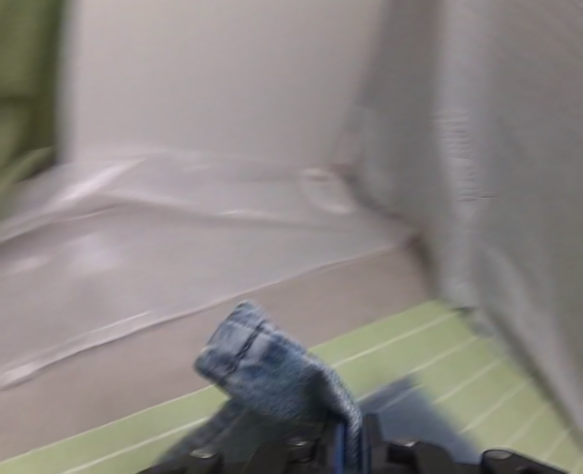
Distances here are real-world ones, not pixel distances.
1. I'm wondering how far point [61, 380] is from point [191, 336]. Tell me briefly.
About 11.7 cm apart.
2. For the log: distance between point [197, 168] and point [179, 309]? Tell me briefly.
Roughly 18.3 cm.
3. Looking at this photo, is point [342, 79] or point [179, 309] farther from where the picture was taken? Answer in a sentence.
Point [342, 79] is the farther one.
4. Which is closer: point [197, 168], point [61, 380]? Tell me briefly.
Point [61, 380].
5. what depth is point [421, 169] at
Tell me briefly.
About 53.2 cm from the camera.
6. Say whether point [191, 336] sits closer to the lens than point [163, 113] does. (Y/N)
Y.
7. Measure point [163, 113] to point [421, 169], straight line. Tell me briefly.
Looks like 32.0 cm.
